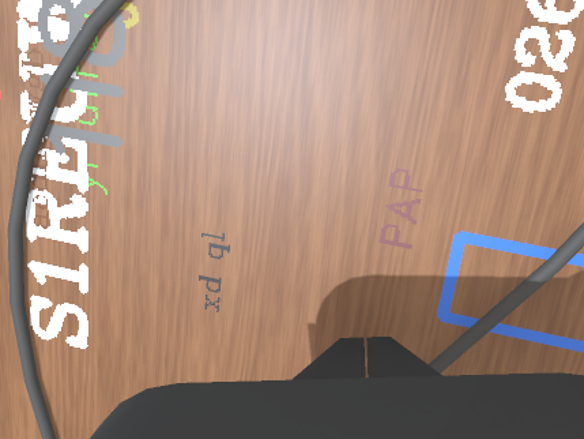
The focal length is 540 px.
Relative to the camera, pixel [223, 400] sits at a depth of 8.4cm.
Between pixel [441, 192] and pixel [176, 346], the one that lies farther from the camera is pixel [176, 346].
Measured from the camera, the closer of pixel [449, 195] and pixel [6, 430] is pixel [449, 195].
The direct distance between pixel [6, 430] and pixel [229, 310] works out to 10.2cm.
Pixel [94, 254] appears at a camera distance of 17.0cm.
